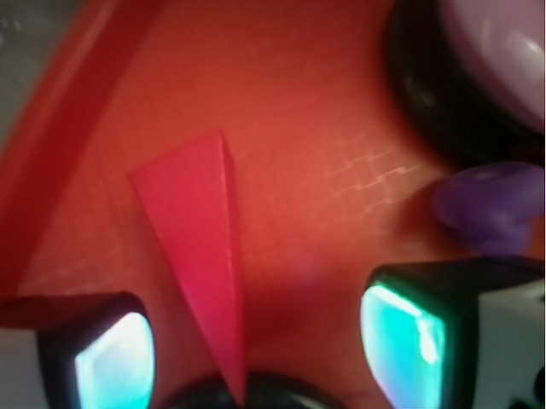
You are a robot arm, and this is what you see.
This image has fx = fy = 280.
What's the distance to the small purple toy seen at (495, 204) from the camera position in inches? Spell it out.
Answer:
Three inches
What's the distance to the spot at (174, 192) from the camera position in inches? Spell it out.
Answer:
Three inches
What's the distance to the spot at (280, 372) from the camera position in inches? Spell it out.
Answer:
Four inches
